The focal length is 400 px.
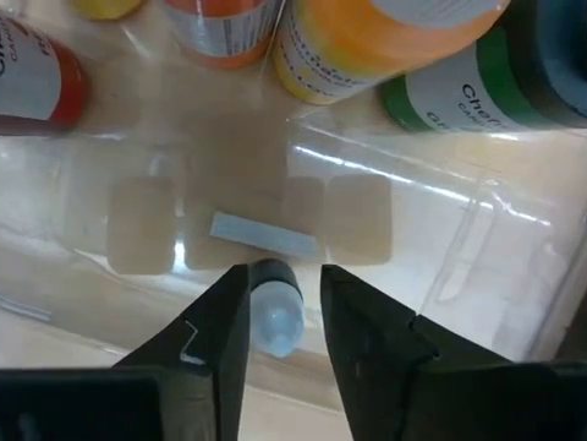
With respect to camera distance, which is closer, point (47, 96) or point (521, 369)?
point (521, 369)

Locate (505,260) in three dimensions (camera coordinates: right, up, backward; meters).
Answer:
(0.084, -0.016, -0.166)

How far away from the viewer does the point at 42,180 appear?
0.446 ft

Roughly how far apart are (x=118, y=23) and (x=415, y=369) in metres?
0.138

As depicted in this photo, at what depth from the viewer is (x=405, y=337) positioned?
7.0 centimetres

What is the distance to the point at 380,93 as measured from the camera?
0.481ft

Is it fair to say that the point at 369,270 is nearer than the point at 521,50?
No

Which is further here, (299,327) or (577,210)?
(577,210)

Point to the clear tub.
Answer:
(25, 294)

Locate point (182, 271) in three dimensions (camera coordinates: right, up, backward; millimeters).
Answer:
(-43, -19, -149)

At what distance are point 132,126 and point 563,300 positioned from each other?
18.3 cm

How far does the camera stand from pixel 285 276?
0.132 metres

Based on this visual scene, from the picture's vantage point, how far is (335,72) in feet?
0.289

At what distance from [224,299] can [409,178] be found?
9.8 cm

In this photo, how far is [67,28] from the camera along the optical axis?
12.9 centimetres

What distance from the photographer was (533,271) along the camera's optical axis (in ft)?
0.552

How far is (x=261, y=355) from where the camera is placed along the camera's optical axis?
159 mm

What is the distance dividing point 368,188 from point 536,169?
0.065 metres
